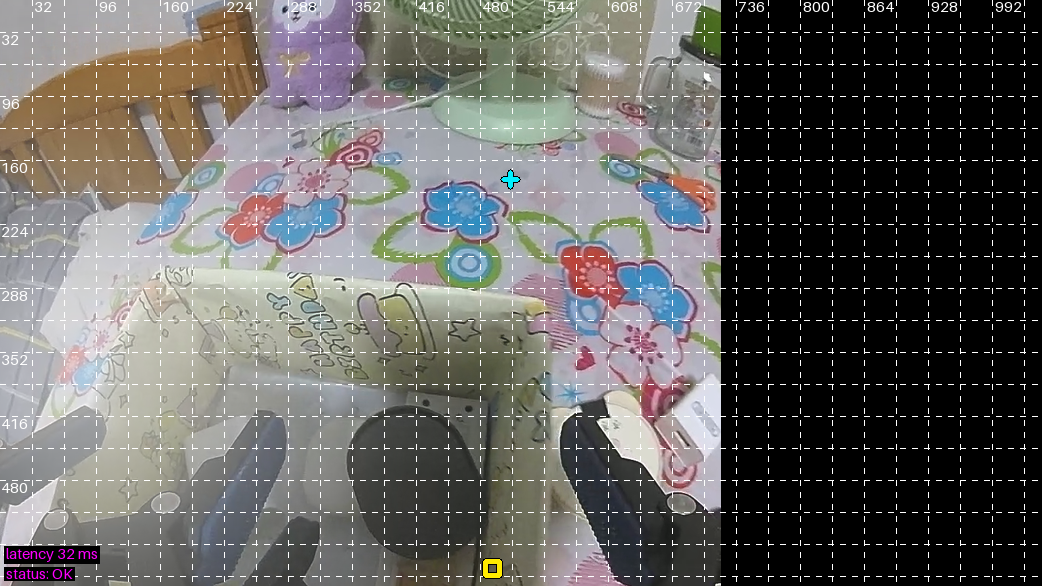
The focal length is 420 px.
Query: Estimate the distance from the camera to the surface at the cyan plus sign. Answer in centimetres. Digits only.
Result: 36.3
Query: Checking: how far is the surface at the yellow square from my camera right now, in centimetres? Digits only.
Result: 13.0
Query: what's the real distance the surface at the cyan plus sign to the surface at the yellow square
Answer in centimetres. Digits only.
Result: 32.9
